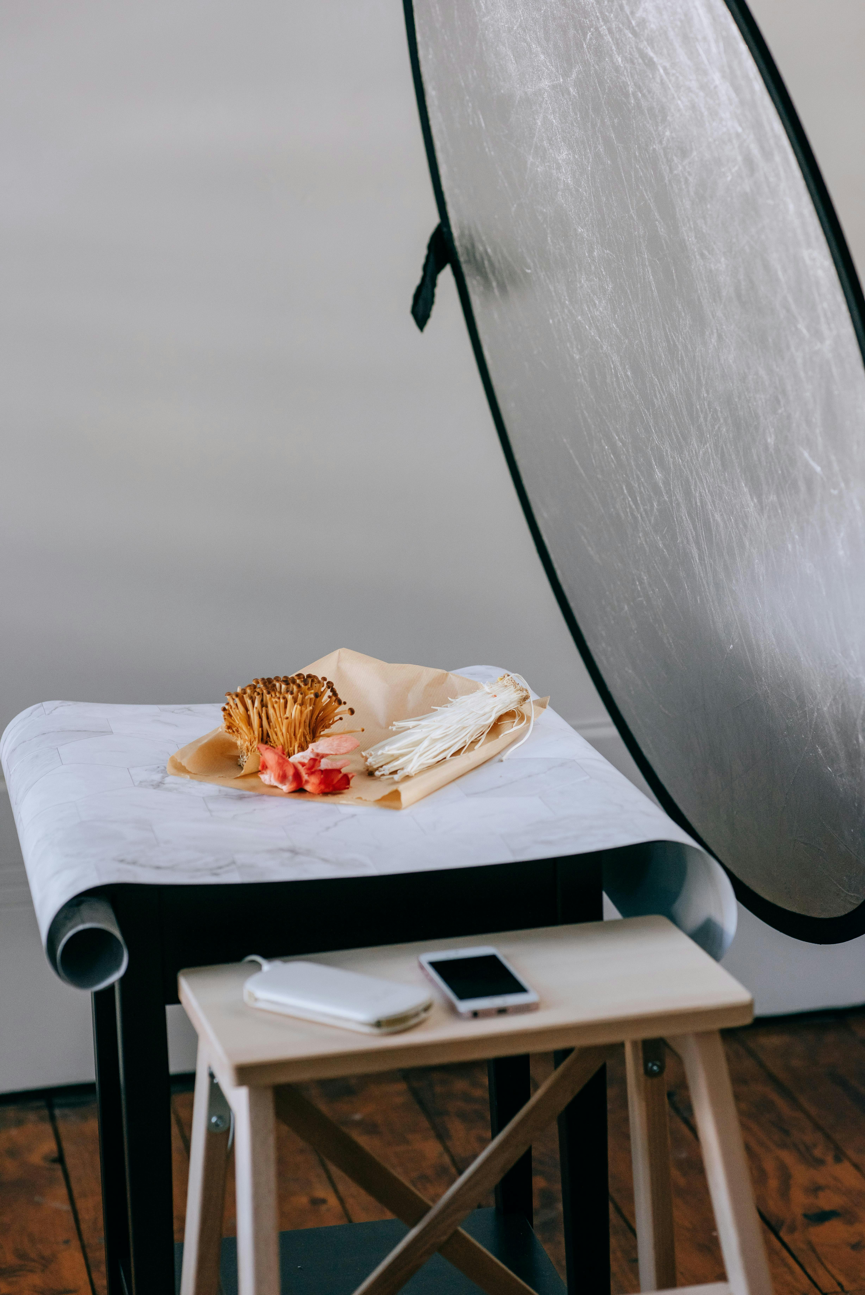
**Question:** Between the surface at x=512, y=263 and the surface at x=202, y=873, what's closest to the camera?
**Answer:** the surface at x=202, y=873

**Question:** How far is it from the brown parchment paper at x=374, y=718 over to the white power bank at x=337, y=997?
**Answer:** 48 centimeters

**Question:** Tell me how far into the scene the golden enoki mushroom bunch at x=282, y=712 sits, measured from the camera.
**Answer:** 155 centimeters

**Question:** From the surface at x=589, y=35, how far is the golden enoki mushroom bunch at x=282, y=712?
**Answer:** 64 centimeters

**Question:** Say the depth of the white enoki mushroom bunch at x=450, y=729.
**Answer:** 157 centimeters

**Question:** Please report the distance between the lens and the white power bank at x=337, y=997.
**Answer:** 122 centimeters

